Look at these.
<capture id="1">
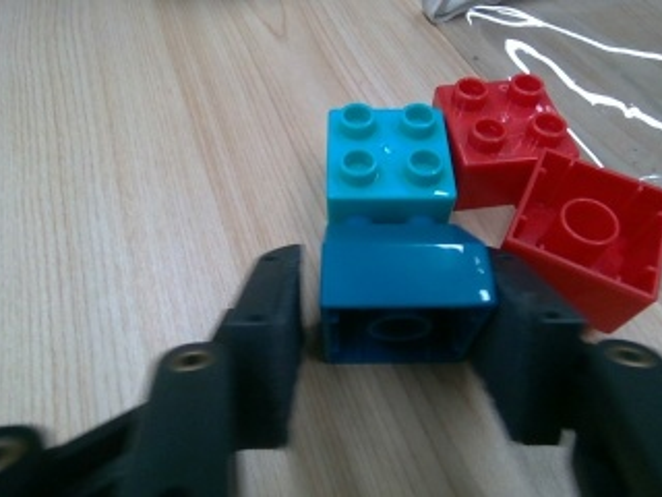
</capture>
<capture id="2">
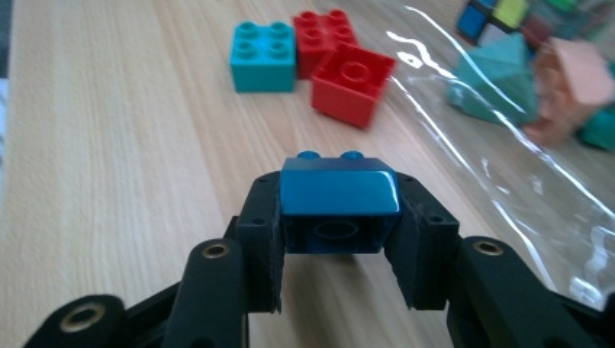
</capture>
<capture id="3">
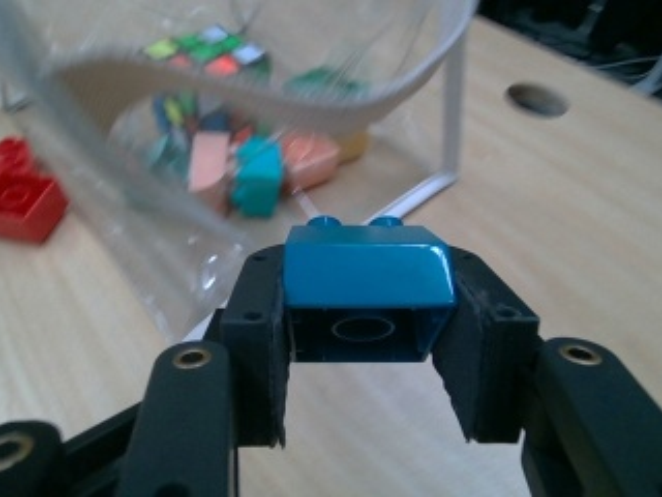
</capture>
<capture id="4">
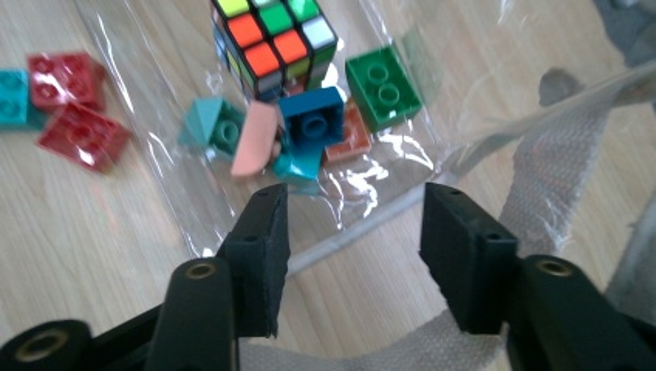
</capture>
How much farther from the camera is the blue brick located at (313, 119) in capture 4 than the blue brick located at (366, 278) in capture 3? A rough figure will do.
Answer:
113 mm
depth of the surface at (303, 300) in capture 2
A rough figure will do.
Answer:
113 mm
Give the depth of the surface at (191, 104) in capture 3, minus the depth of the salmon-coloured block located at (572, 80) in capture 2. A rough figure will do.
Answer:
114 mm
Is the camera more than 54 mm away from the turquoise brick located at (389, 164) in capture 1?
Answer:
yes
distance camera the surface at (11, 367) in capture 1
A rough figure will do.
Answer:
108 mm
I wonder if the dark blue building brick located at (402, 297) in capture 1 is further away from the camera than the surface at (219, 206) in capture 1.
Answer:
no
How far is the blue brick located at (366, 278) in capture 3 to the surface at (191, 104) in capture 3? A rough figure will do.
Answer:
202 mm
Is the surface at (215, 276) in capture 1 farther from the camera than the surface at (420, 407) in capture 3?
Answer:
no
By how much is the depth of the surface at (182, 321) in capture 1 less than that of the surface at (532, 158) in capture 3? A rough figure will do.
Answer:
204 mm
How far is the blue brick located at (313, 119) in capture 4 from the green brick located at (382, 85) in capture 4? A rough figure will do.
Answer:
52 mm
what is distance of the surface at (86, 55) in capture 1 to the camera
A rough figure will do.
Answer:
169 mm
